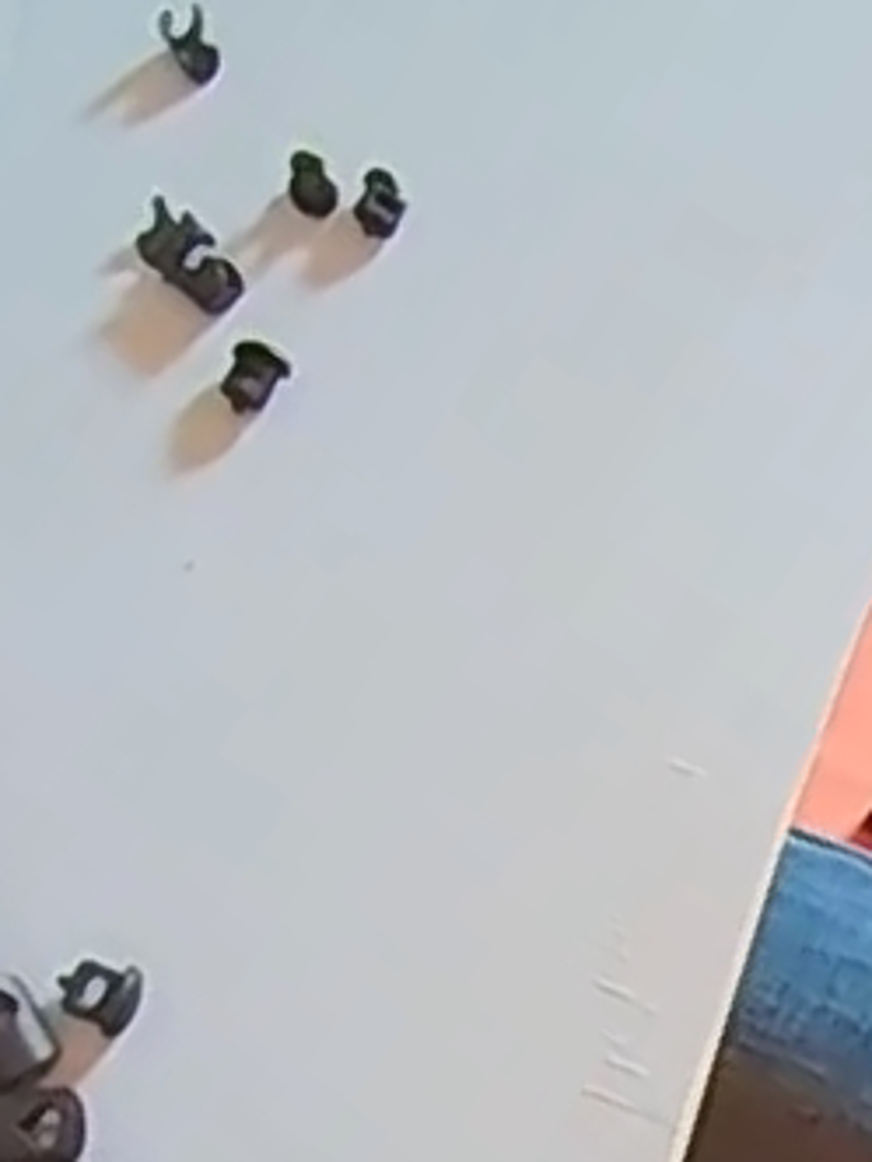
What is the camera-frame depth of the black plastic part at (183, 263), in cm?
33.9
